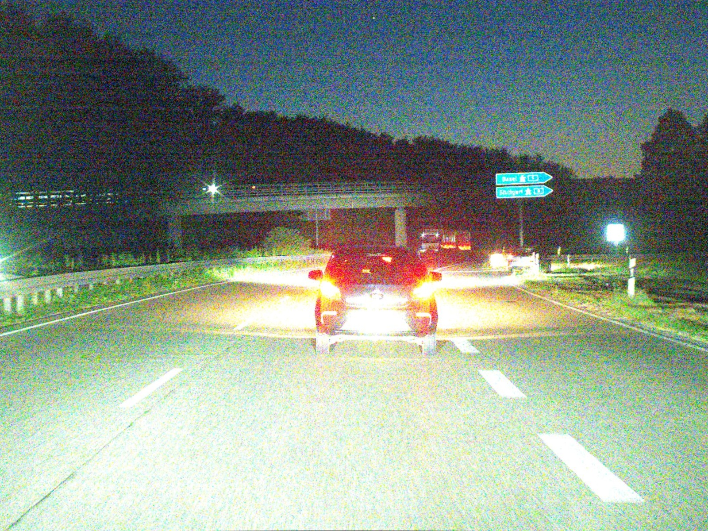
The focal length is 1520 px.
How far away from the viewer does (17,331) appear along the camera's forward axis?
24593 mm

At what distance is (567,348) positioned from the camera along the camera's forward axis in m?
22.0

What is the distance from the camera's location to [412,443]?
1165 cm

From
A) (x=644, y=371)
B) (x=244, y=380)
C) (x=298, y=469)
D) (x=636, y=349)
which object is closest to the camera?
(x=298, y=469)

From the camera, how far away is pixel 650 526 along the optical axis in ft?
27.5

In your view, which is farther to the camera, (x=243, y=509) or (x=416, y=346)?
(x=416, y=346)

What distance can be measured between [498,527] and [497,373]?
9.61m

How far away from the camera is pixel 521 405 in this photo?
14.5 metres

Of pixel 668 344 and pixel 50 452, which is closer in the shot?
pixel 50 452

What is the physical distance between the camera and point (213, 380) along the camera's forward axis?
16528mm

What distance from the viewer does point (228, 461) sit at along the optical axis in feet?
34.6

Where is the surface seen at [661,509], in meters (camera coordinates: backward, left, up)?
(-8.85, -1.79, -1.41)

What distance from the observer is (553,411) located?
14.0 m

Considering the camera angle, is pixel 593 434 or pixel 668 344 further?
pixel 668 344

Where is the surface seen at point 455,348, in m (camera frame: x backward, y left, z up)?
(-22.01, -1.47, -1.19)

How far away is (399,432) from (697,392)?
15.3 feet

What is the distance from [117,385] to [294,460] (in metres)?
5.56

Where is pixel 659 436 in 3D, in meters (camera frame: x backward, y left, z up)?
(-12.24, -2.46, -1.36)

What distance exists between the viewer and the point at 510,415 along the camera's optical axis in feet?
44.8

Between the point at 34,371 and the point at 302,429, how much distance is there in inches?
229

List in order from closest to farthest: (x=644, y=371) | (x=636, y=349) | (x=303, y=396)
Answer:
(x=303, y=396) < (x=644, y=371) < (x=636, y=349)

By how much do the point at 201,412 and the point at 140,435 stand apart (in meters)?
1.66

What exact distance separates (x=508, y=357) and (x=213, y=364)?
13.4 ft
